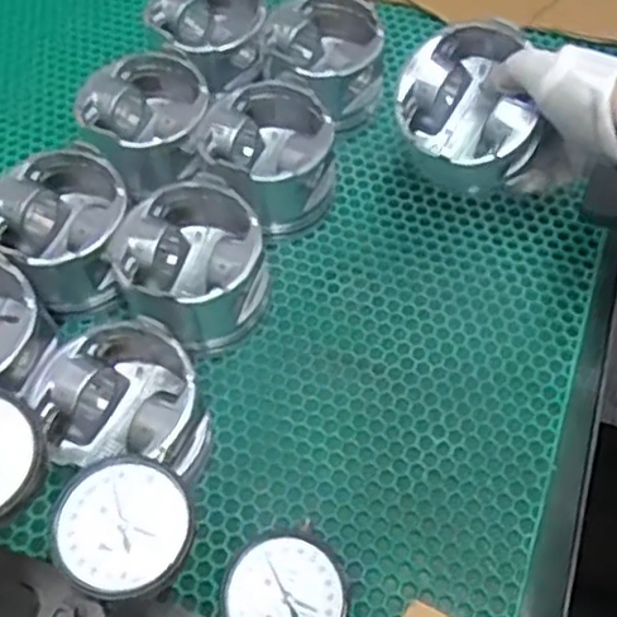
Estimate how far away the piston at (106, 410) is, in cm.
51.3
